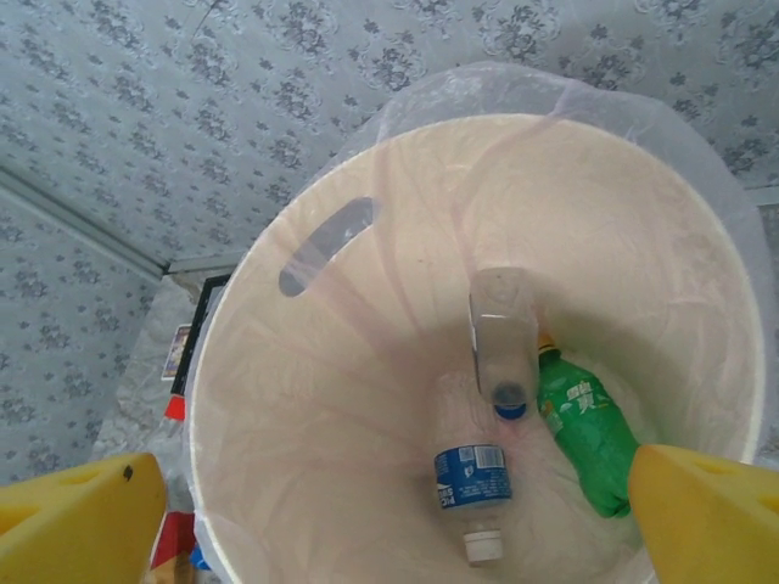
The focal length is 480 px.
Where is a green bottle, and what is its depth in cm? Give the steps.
Pixel: (586, 420)
Opposite edges: (555, 440), (617, 406)
Size in the image = sqrt((617 - 555)^2 + (440 - 406)^2) = 71 px
Real size ≈ 6.0 cm
Depth = focal length * real size / size in the image = 480 * 6.0 / 71 = 40.6 cm
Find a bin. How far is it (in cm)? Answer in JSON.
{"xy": [493, 164], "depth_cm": 28.6}
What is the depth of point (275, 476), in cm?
27.8
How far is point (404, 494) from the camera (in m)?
0.411
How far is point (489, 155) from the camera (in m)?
0.279
